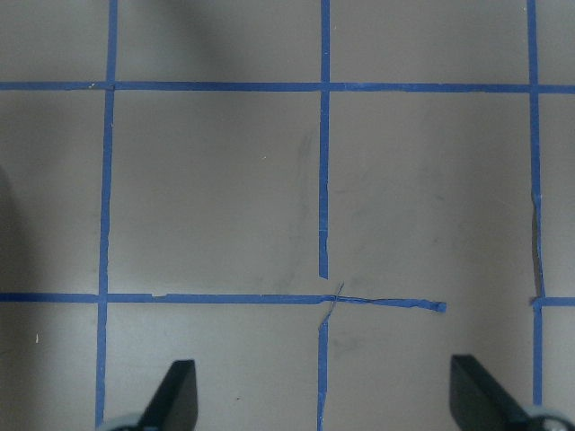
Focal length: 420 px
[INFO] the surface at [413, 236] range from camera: 18.3 in
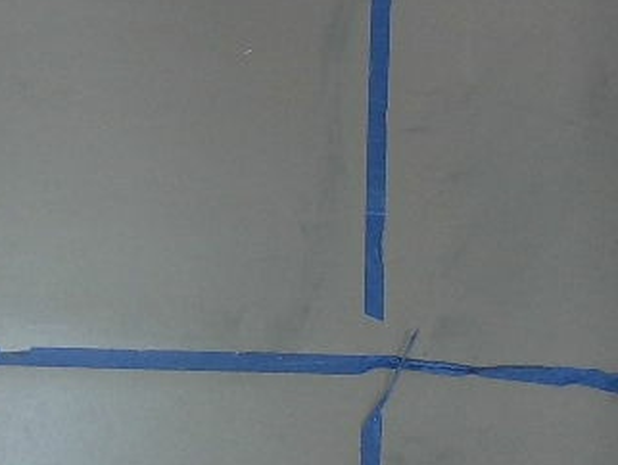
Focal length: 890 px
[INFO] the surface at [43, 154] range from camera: 17.8 in
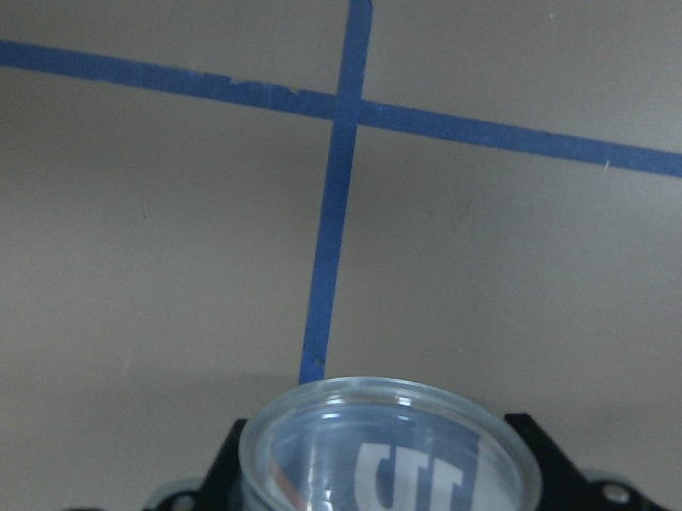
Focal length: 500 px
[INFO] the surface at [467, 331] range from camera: 8.1 in
